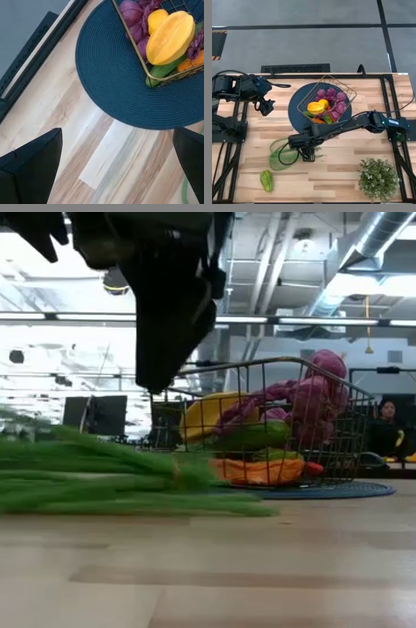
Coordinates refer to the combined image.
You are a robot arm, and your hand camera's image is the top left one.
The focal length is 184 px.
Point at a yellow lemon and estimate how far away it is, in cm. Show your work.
Position in the image: (156, 20)
Edges: (148, 26), (163, 9)
Size in the image = √((163 − 148)² + (26 − 9)²) = 23 px
Actual size ≈ 4.2 cm
Distance from the camera = focal length × actual size / size in the image = 184 × 4.2 / 23 = 33.6 cm
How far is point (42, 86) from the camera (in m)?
0.443
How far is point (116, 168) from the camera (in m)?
0.377
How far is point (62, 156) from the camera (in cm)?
39.8
